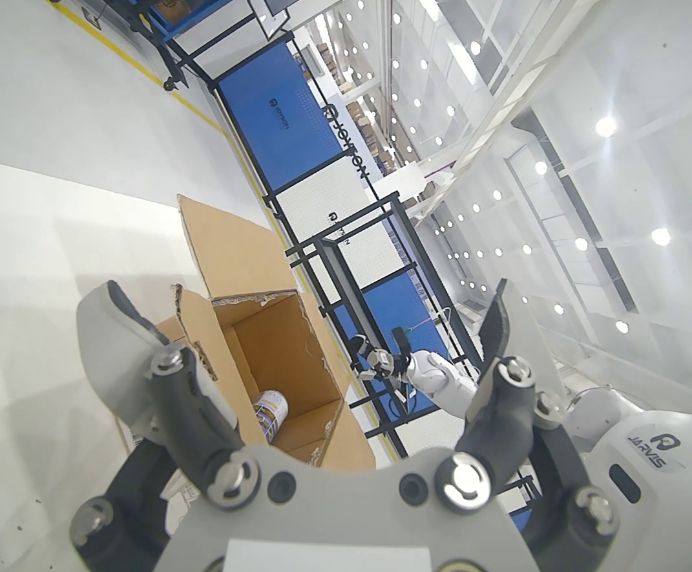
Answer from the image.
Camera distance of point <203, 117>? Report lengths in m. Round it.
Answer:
about 2.85m
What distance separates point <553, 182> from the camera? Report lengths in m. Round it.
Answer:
about 4.64m
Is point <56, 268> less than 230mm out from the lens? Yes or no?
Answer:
no
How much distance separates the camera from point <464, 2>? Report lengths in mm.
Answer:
about 3757mm
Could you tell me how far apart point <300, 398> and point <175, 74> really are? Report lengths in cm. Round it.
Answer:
about 296cm
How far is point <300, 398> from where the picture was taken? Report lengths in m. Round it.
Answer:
about 0.61m
